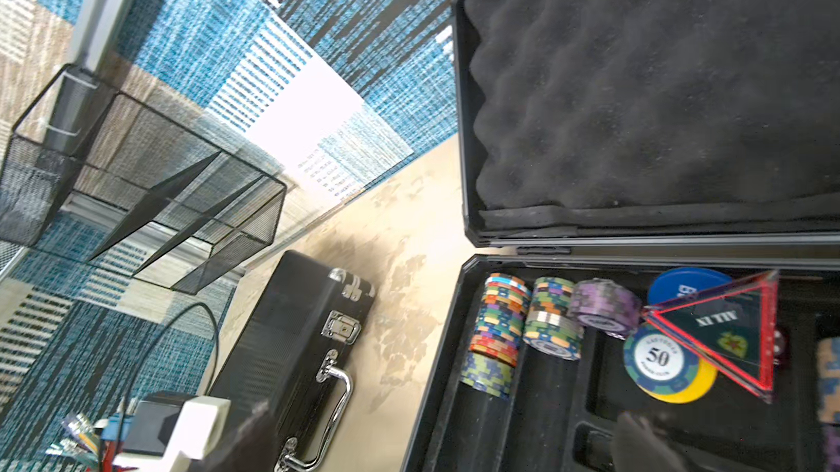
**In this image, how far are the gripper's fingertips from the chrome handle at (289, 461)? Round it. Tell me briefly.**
The chrome handle at (289, 461) is 15 inches away.

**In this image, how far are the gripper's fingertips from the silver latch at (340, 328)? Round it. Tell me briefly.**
The silver latch at (340, 328) is 14 inches away.

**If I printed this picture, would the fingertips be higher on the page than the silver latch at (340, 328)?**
No.

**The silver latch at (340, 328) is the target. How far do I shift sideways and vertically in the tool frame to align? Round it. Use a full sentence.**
The gripper should go 5 inches to the left and 7 inches down.

